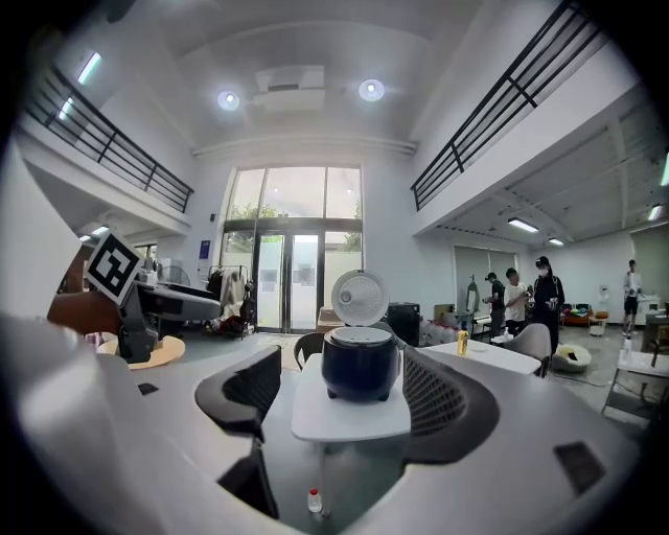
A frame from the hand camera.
### Which of the point at (274, 237) and the point at (413, 342) is the camera farther from? Tell me briefly.
The point at (274, 237) lies farther out.

### At what distance from the camera does the point at (324, 320) appear (feet)? Tell me briefly.
Close to 11.1 feet.

### I want to know how far the point at (433, 169) is from the camera. Answer in feet. Tell me briefly.
10.2 feet.

### Checking: how far is the point at (321, 181) from my camera right now (feet)? Tell me briefly.
That's 14.1 feet.

### Find the distance between the point at (413, 342) and the point at (249, 158). Answer in feet. Tell me briefly.
roughly 21.9 feet

### Is the point at (249, 158) at less than 6 feet from the camera?
no

### Work out how far the point at (433, 169) is from the point at (324, 320). Answer in feet. Tell me briefly.
Roughly 14.4 feet.

